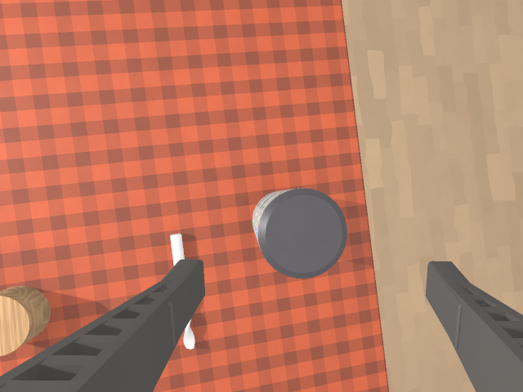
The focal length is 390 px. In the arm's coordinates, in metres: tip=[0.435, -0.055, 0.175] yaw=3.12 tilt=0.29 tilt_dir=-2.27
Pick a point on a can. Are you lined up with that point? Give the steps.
Can: at (300, 231)
Where the gripper would land: (286, 245)
Error right in the image ~ 0.008 m
Error up in the image ~ 0.008 m
Image right, in the arm's axes = (cos(yaw), sin(yaw)) = (cos(3.12), sin(3.12)) = (-1.000, 0.022)
Image up, in the arm's axes = (-sin(yaw), cos(yaw)) = (-0.022, -1.000)
Move = error right * image right + error up * image up = 0.008 * (-1.000, 0.022) + 0.008 * (-0.022, -1.000) = (-0.008, -0.008) m
Target = tip + move = (0.435, -0.055) + (-0.008, -0.008) = (0.427, -0.063) m
Length of the move = sqrt((-0.008)**2 + (-0.008)**2) = 0.011 m
Lined up (within 0.02 m)? 0.011 < 0.02, so yes
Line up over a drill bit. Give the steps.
Drill bit: at (176, 257)
Where the gripper would land: (286, 245)
Error right in the image ~ -0.080 m
Error up in the image ~ -0.024 m
Image right, in the arm's axes = (cos(yaw), sin(yaw)) = (cos(3.12), sin(3.12)) = (-1.000, 0.022)
Image up, in the arm's axes = (-sin(yaw), cos(yaw)) = (-0.022, -1.000)
Move = error right * image right + error up * image up = -0.080 * (-1.000, 0.022) + (-0.024) * (-0.022, -1.000) = (0.081, 0.022) m
Target = tip + move = (0.435, -0.055) + (0.081, 0.022) = (0.516, -0.033) m
Length of the move = sqrt(0.081**2 + 0.022**2) = 0.084 m
Lined up already (within 0.02 m)? 0.084 >= 0.02, so no
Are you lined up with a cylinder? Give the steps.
Cylinder: at (6, 320)
Where the gripper would land: (286, 245)
Error right in the image ~ -0.194 m
Error up in the image ~ -0.065 m
Image right, in the arm's axes = (cos(yaw), sin(yaw)) = (cos(3.12), sin(3.12)) = (-1.000, 0.022)
Image up, in the arm's axes = (-sin(yaw), cos(yaw)) = (-0.022, -1.000)
Move = error right * image right + error up * image up = -0.194 * (-1.000, 0.022) + (-0.065) * (-0.022, -1.000) = (0.195, 0.061) m
Target = tip + move = (0.435, -0.055) + (0.195, 0.061) = (0.630, 0.006) m
Length of the move = sqrt(0.195**2 + 0.061**2) = 0.204 m
Lined up (within 0.02 m)? 0.204 >= 0.02, so no
